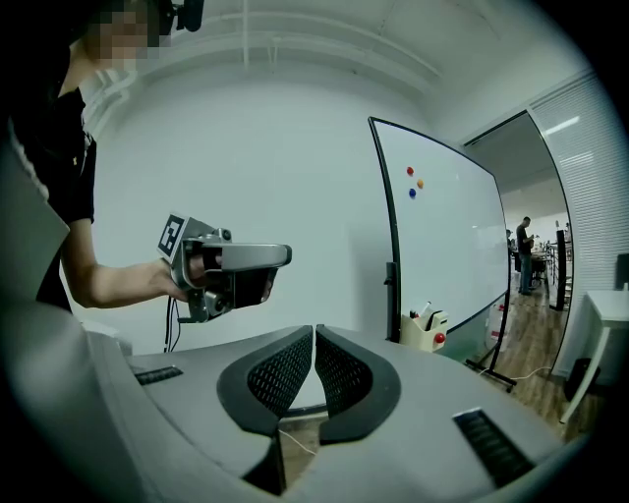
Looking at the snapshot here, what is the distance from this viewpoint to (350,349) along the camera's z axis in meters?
0.073

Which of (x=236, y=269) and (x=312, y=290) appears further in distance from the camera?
(x=312, y=290)

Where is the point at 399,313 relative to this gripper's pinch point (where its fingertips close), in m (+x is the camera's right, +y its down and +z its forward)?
(0.254, 0.143, 0.281)

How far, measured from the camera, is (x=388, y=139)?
0.438 m

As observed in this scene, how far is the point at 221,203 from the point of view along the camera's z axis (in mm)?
713

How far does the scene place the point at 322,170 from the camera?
86.4 cm

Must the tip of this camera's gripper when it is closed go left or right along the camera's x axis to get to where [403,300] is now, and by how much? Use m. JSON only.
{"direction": "right", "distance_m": 0.268}

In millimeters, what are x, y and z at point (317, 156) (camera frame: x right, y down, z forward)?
(11, -588, 867)

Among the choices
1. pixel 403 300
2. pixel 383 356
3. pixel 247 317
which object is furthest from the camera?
pixel 247 317

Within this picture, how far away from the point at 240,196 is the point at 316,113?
87.8cm

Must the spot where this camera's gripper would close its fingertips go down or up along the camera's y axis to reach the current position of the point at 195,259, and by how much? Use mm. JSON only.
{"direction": "up", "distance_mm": 38}

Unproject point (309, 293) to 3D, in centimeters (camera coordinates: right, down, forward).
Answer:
(-3.9, 24.7, 79.0)

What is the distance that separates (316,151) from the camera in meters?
0.869

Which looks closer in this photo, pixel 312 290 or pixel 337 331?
pixel 337 331

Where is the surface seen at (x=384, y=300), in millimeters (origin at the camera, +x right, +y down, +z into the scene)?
(439, 334, 876)

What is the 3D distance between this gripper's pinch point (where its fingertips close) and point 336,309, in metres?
0.779

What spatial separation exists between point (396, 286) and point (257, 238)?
66.7 cm

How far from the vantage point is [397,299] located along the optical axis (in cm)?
38.7

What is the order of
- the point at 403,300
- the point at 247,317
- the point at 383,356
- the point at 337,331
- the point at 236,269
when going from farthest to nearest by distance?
1. the point at 247,317
2. the point at 403,300
3. the point at 236,269
4. the point at 337,331
5. the point at 383,356

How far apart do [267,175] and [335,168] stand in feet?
1.394

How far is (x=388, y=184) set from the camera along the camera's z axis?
42.0cm

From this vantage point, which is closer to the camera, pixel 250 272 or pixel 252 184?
pixel 250 272

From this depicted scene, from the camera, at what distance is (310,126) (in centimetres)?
88.1

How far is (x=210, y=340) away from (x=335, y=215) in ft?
3.342

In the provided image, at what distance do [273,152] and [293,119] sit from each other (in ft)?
1.147

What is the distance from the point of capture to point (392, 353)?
67 mm

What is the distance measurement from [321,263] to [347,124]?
3.576 feet
